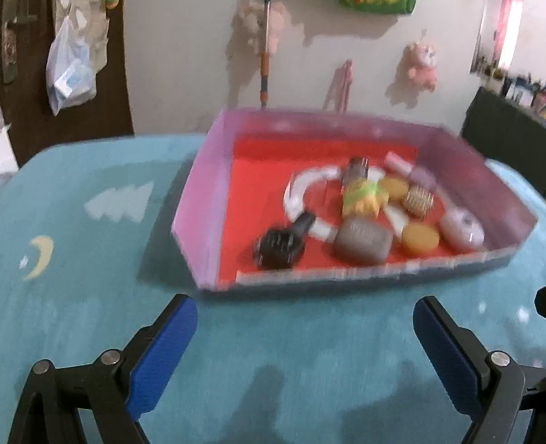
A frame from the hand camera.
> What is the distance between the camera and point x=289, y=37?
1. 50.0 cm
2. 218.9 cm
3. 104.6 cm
3
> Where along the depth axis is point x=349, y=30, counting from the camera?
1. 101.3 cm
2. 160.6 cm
1
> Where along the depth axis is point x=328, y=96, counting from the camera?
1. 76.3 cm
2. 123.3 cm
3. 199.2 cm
2
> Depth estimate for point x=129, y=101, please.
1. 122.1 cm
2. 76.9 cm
1
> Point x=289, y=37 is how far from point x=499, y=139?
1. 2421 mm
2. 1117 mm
2
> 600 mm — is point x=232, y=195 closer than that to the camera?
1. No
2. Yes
2
